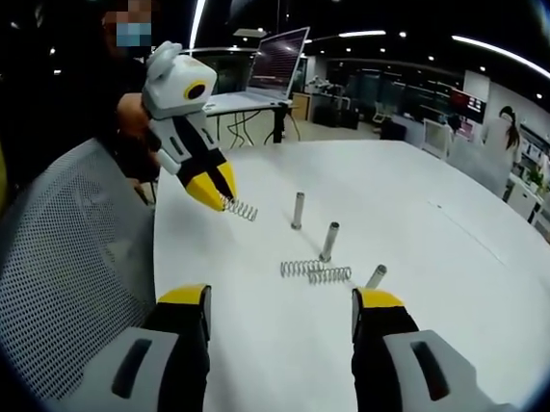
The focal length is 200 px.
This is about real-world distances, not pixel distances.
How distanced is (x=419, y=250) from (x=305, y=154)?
1.388ft

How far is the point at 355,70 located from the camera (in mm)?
4192

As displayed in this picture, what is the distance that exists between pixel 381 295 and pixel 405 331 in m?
0.03

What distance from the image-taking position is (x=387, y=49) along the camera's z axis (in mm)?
3357

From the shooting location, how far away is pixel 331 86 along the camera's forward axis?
166.95 inches

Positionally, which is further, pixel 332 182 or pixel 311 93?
pixel 311 93

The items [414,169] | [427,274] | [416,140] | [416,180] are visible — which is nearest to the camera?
[427,274]

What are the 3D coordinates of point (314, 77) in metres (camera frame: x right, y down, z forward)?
(1.039, -3.400, 4.567)

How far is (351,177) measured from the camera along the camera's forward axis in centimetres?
47.6

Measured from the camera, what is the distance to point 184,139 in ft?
0.69

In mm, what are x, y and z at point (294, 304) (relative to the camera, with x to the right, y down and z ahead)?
(20, 107, 202)

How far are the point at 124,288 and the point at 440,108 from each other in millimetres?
5348

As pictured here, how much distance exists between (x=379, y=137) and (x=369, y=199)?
4396mm

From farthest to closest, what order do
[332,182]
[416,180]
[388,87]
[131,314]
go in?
1. [388,87]
2. [416,180]
3. [332,182]
4. [131,314]

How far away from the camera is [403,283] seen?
0.22 metres

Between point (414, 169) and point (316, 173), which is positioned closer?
point (316, 173)

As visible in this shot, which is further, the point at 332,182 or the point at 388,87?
the point at 388,87

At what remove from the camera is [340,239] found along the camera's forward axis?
0.29m

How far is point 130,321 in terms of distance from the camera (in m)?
0.16

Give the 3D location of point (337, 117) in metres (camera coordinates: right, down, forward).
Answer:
(1.458, -2.052, 4.293)

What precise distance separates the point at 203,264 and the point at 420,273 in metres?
0.30

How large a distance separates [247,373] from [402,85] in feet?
18.16

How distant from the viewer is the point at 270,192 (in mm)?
395
